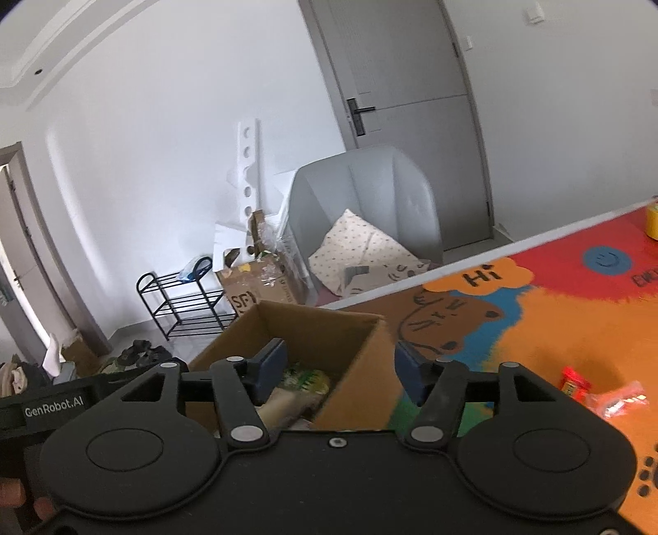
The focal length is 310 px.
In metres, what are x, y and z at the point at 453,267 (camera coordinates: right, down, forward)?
(0.188, -0.006, 0.476)

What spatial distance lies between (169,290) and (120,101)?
146.4 centimetres

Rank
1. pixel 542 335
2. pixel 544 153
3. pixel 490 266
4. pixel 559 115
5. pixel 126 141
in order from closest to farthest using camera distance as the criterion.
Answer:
1. pixel 542 335
2. pixel 490 266
3. pixel 559 115
4. pixel 544 153
5. pixel 126 141

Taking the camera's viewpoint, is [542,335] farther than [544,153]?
No

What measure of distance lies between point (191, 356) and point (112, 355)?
1090mm

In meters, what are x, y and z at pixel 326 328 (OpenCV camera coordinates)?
(-0.010, 0.053, 0.284)

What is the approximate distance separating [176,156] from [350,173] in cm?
132.7

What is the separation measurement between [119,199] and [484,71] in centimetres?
251.6

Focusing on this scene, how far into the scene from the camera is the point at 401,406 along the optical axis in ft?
0.907

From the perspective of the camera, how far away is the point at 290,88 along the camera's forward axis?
1556mm

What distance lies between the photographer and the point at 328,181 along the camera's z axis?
101.2 centimetres

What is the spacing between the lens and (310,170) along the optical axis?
101.8 centimetres

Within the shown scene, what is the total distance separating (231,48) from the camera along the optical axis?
141.4 cm

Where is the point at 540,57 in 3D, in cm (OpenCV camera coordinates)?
(84.3, -89.1, 82.7)

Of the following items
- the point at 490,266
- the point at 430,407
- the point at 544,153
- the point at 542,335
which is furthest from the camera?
the point at 544,153

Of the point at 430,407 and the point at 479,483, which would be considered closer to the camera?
the point at 479,483

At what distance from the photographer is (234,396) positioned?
0.233ft

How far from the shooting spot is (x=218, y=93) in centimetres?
153.6

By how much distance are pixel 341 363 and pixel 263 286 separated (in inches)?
58.85

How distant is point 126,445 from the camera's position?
4.3 centimetres

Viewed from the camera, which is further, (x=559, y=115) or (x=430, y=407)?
(x=559, y=115)

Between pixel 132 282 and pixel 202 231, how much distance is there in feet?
2.681

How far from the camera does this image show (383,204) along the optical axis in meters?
1.015
